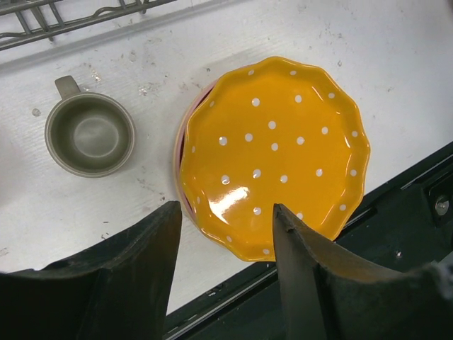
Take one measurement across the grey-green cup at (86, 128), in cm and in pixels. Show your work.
Real size ~ 6.5 cm
Opposite edges: (65, 169), (104, 96)
Size in the image = sqrt((104 - 65)**2 + (169 - 96)**2) = 83 px
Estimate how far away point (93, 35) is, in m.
0.280
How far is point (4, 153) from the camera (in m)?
0.263
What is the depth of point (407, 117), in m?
0.435
